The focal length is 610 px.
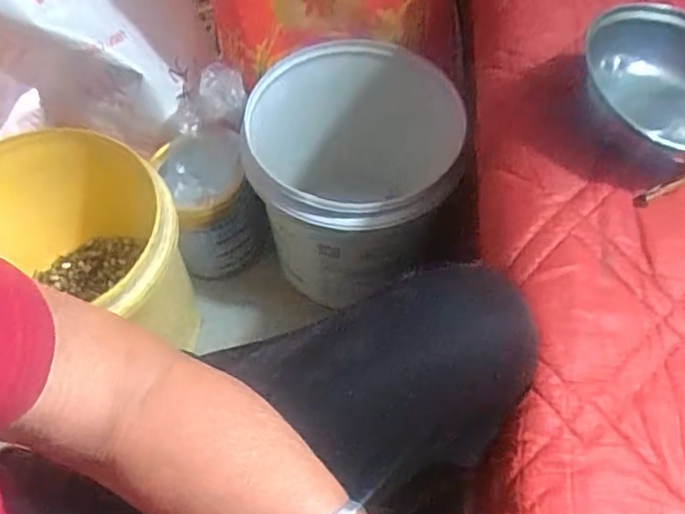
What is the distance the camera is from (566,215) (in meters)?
0.443

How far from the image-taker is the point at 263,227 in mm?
843

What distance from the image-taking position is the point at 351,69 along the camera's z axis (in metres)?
0.859

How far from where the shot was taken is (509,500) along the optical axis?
1.141 ft

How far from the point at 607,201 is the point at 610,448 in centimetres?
18.2

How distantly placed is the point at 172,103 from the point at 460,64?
0.424 metres

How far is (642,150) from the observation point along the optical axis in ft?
1.433

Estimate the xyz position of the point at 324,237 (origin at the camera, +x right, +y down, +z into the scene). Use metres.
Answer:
(-0.021, -0.021, 0.744)

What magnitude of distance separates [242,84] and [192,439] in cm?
66.4

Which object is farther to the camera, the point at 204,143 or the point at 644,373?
the point at 204,143

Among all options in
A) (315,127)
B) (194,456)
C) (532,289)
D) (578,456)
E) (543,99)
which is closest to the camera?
(194,456)

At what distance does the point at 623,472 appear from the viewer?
345 mm

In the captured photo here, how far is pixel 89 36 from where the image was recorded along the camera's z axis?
2.860 feet

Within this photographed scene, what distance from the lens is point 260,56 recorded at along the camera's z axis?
84.1 cm

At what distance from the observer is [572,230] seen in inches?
17.10

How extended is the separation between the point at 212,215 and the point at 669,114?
568mm

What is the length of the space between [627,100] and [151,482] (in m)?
0.448

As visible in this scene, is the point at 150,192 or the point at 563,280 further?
the point at 150,192

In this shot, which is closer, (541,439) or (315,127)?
(541,439)

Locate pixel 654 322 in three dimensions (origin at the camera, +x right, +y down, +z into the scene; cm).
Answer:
(20.9, 4.5, 40.3)

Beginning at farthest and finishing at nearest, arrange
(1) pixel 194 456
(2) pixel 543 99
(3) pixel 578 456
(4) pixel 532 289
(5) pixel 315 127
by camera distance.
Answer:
(5) pixel 315 127, (2) pixel 543 99, (4) pixel 532 289, (3) pixel 578 456, (1) pixel 194 456

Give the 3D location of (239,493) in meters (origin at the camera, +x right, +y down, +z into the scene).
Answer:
(-0.048, 0.110, 0.276)

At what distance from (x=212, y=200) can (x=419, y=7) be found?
37.7 cm
